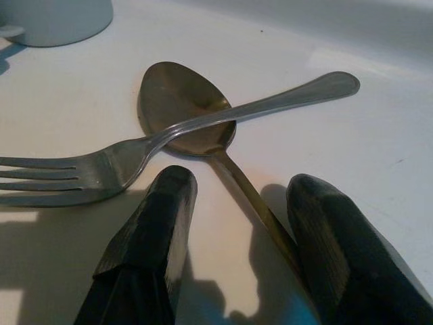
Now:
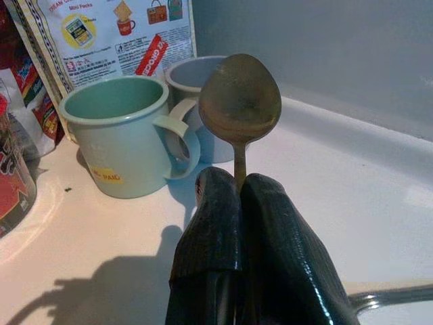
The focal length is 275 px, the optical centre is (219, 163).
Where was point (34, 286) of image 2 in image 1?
out of view
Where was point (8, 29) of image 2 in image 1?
out of view
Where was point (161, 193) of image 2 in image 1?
out of view
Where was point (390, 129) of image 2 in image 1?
out of view
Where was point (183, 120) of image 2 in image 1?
out of view
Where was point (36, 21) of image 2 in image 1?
out of view
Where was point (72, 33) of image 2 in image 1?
out of view
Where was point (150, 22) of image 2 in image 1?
out of view
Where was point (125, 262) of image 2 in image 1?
out of view
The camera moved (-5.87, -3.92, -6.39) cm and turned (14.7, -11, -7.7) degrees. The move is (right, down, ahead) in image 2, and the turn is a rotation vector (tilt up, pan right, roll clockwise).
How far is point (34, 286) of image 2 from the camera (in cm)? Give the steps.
Match in image 1: out of view, so can't triangulate
Depth ~ 17.9 cm
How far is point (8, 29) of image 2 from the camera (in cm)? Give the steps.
Match in image 1: out of view, so can't triangulate
Depth ~ 23.3 cm
